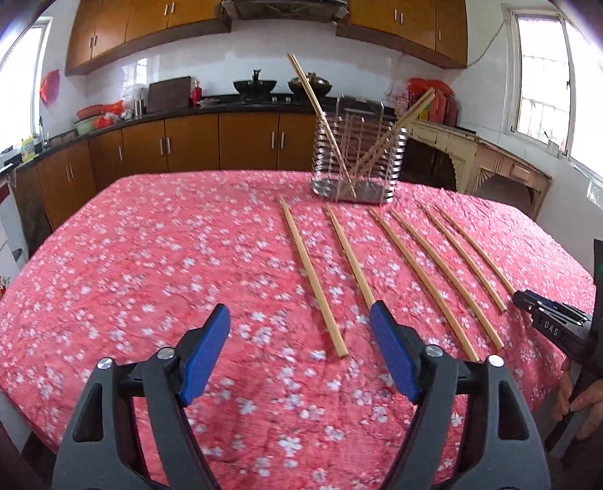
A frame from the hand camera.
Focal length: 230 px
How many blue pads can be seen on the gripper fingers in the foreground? There are two blue pads.
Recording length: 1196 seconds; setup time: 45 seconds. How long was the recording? The recording was 1196 seconds long.
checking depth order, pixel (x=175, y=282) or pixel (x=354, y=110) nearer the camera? pixel (x=175, y=282)
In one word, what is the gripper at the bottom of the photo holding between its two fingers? Nothing
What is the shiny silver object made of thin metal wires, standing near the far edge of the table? A wire basket
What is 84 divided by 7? Twelve
